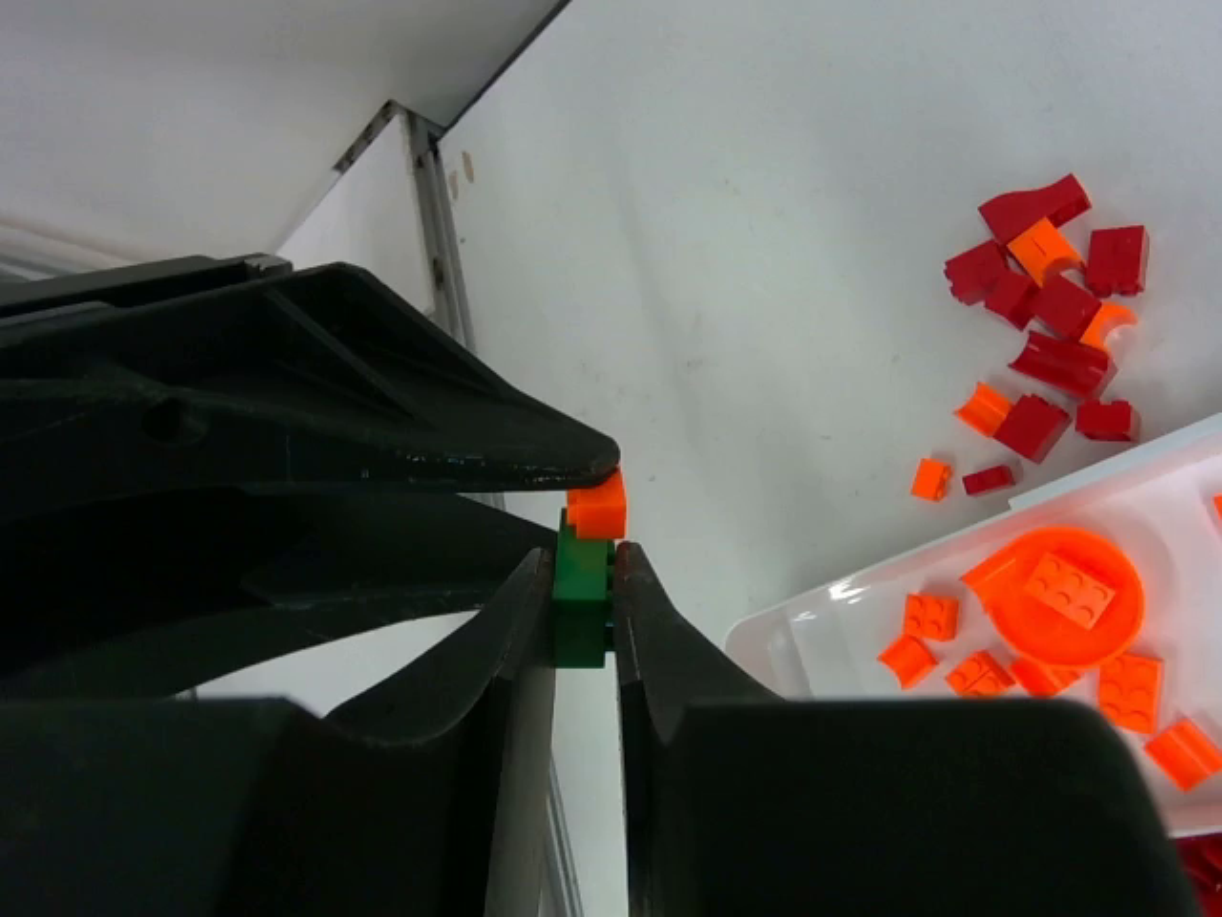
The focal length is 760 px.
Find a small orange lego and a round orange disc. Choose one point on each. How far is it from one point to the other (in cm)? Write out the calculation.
Small orange lego: pixel (1131, 679), depth ~ 24.3 cm
Round orange disc: pixel (1037, 631), depth ~ 25.7 cm
Gap across the image ~ 2.6 cm
Depth gap = 25.7 - 24.3 = 1.4 cm
Straight-line distance = sqrt(gap across the image**2 + depth gap**2) = sqrt(2.6**2 + 1.4**2) = 3.0 cm
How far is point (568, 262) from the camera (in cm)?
47.0
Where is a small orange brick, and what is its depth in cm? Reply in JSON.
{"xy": [1058, 583], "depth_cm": 25.2}
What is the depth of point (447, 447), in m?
0.143
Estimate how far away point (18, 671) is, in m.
0.127
